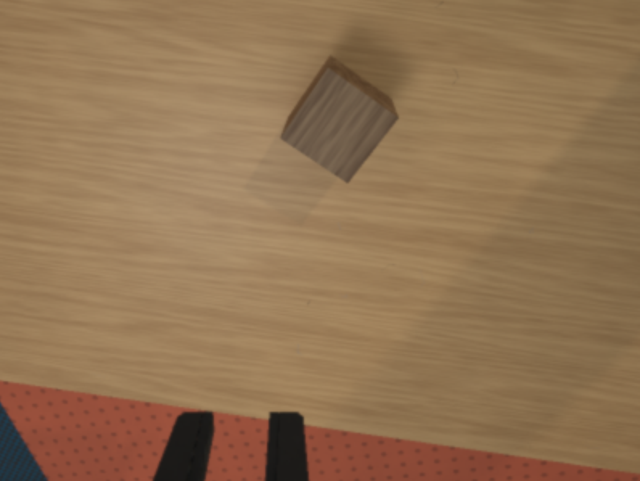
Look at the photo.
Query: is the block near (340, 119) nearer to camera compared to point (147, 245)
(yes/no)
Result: Yes
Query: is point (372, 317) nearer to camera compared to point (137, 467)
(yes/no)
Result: Yes
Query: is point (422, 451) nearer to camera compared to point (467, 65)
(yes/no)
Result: No
